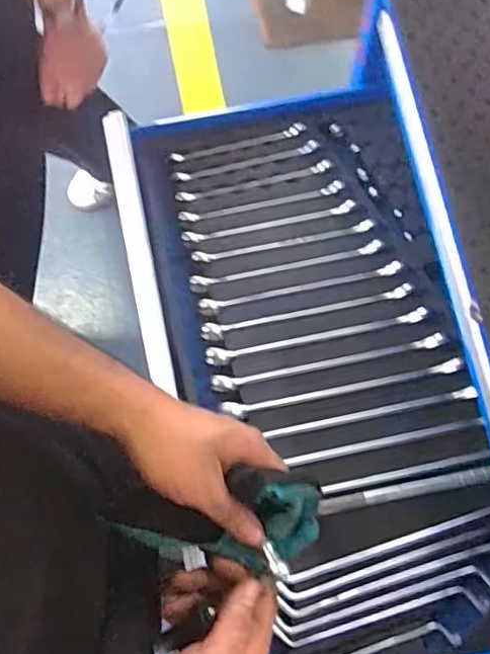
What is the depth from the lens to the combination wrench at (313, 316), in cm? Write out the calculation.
Opposite edges: (200, 330), (419, 298)
Actual span across the view ≈ 22.2 cm
Apparent span = √((419 - 200)² + (330 - 298)²) = 221 px
Focal length ≈ 590 px
Distance = focal length × actual span / apparent span = 590 × 22.2 / 221 = 59.3 cm
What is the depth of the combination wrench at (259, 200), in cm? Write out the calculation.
Opposite edges: (177, 213), (341, 193)
Actual span across the view ≈ 17.1 cm
Apparent span = √((341 - 177)² + (213 - 193)²) = 165 px
Distance = focal length × actual span / apparent span = 590 × 17.1 / 165 = 61.1 cm
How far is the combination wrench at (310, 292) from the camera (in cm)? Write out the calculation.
Opposite edges: (195, 299), (410, 281)
Actual span across the view ≈ 21.8 cm
Apparent span = √((410 - 195)² + (299 - 281)²) = 216 px
Distance = focal length × actual span / apparent span = 590 × 21.8 / 216 = 59.5 cm
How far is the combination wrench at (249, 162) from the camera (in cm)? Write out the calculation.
Opposite edges: (174, 170), (308, 155)
Actual span across the view ≈ 14.2 cm
Apparent span = √((308 - 174)² + (170 - 155)²) = 135 px
Distance = focal length × actual span / apparent span = 590 × 14.2 / 135 = 62.1 cm
